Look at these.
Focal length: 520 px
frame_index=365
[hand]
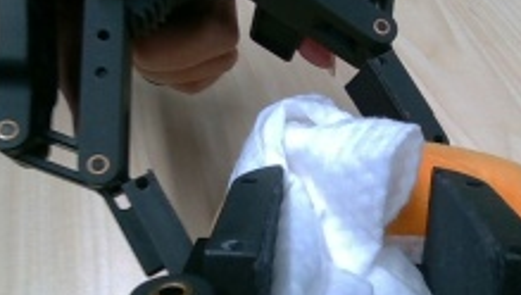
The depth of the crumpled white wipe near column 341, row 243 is 8.6 cm.
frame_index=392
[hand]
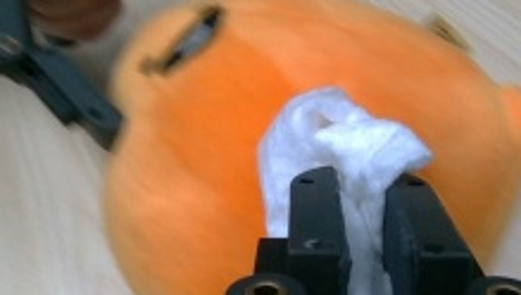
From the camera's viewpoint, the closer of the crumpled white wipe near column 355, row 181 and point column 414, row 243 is point column 414, row 243.
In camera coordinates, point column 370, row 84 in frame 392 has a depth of 11.3 cm.
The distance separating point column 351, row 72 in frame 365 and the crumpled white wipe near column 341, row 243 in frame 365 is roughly 19.8 cm.
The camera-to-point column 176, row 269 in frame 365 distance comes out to 12.1 cm.
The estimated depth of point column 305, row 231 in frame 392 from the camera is 7.6 cm.
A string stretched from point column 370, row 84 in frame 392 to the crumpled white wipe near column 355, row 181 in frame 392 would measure 2.9 cm.
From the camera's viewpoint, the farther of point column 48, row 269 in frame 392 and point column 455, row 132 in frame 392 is point column 48, row 269 in frame 392.
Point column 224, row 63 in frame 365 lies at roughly 19.8 cm from the camera.
